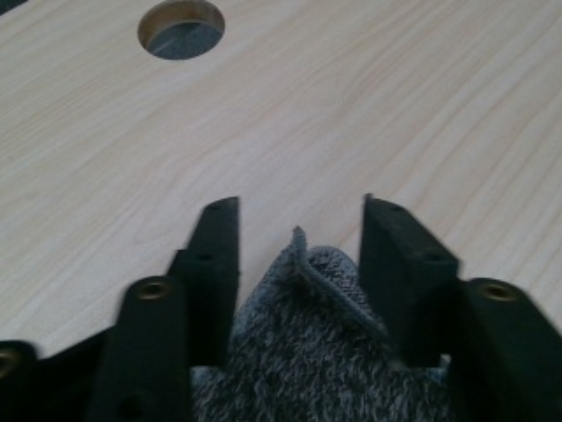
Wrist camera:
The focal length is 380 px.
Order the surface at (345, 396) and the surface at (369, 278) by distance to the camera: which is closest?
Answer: The surface at (369, 278).
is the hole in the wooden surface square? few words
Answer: No, the hole is round.
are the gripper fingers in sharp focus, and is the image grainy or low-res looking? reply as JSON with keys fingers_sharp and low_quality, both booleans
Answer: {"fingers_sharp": false, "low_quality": true}
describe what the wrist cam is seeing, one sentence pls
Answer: A fuzzy dark grey cloth sits between two black gripper fingers, over a light wood-grain surface with a round hole near the top.
